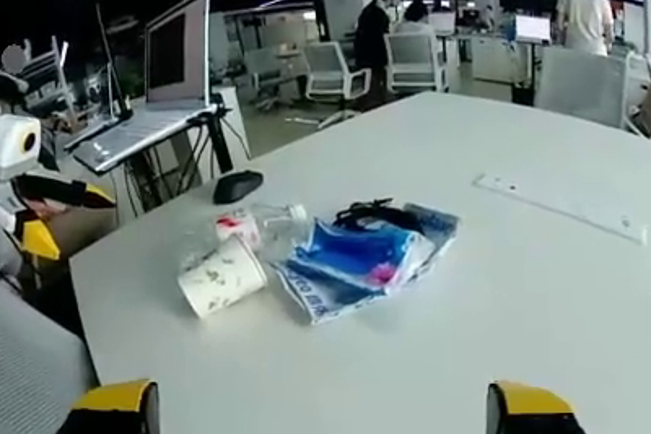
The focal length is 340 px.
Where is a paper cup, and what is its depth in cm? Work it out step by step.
Location: (228, 275)
Opposite edges: (208, 255), (234, 300)
Size in pixels = √((234 − 208)² + (300 − 255)²) = 52 px
True size ≈ 5.4 cm
Depth = focal length × true size / size in pixels = 340 × 5.4 / 52 = 35.3 cm
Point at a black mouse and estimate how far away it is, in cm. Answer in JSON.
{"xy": [236, 186], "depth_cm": 57.8}
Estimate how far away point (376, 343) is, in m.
0.293
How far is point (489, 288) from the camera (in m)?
0.319
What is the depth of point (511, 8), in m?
2.252
